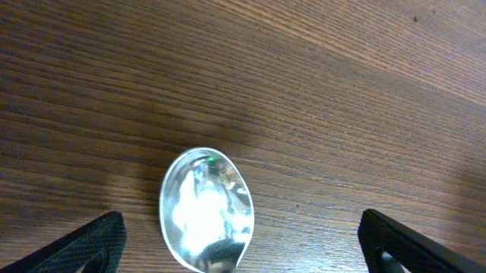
How much space is there between your fingertips and the metal spoon (millimeters)? Answer in JSON.
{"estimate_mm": 21}
